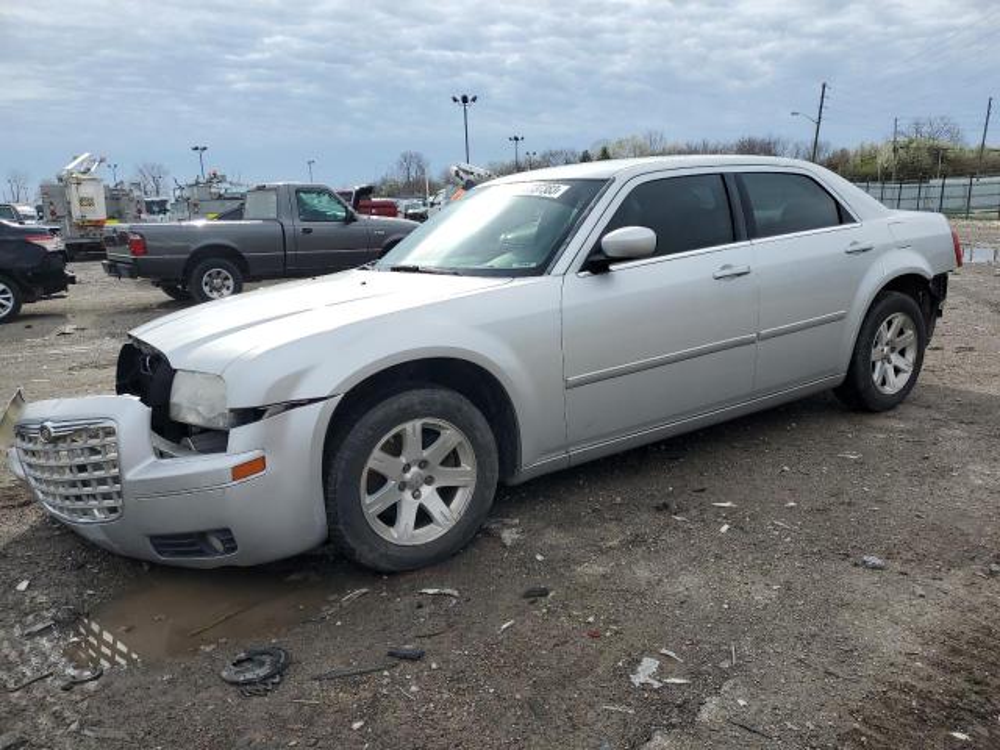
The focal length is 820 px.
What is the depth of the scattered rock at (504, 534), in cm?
388.9
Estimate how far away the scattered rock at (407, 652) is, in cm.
287.1
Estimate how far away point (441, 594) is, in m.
3.30
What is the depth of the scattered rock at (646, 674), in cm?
270.3
